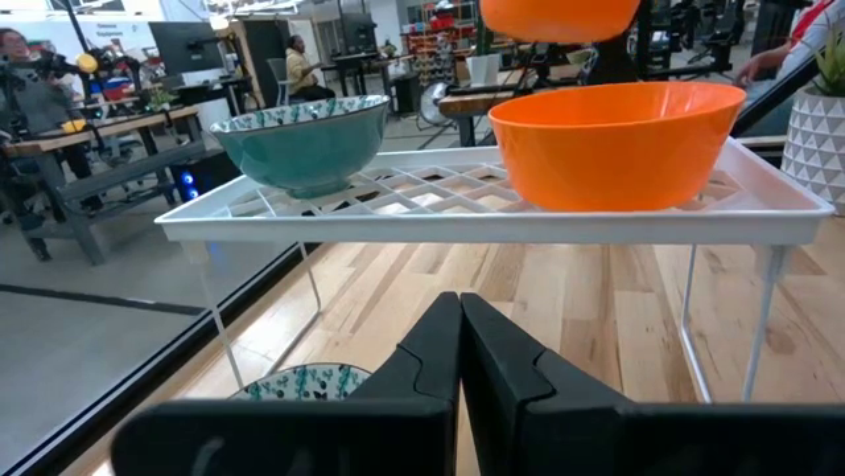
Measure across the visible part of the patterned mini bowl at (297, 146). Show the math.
Physical size: about 9.9 cm
Opposite edges: (234, 162), (382, 138)
Size in pixels = sqrt((382 - 234)^2 + (162 - 138)^2) = 150 px
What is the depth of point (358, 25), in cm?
381.7
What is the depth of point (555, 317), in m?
0.36
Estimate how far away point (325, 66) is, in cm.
371.1
